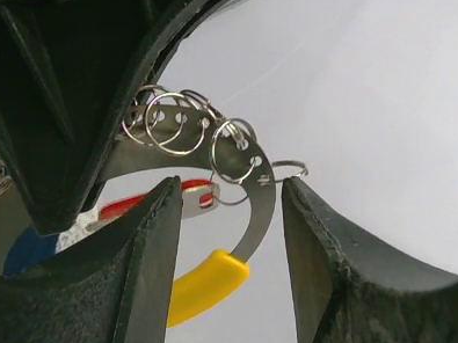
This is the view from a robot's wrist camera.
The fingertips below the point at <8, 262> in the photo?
Nope
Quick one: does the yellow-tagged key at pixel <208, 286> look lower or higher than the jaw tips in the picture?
Lower
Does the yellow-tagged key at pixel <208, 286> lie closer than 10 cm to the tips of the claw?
Yep
